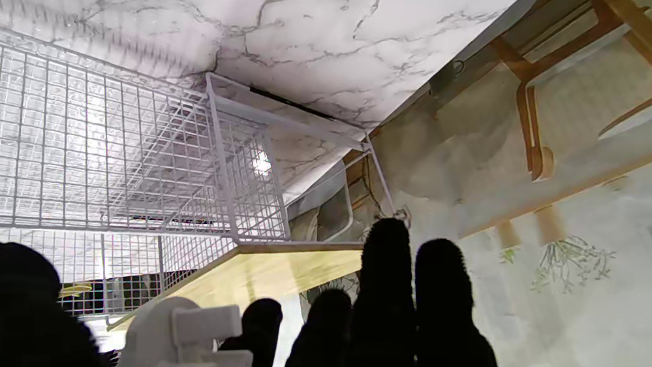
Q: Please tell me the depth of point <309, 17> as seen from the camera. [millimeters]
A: 320 millimeters
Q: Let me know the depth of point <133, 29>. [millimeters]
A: 278 millimeters
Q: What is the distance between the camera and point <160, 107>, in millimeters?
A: 364 millimeters
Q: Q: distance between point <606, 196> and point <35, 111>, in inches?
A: 25.2 inches
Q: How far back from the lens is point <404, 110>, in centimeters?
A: 78.0 centimeters
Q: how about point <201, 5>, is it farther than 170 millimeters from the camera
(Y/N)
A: Y
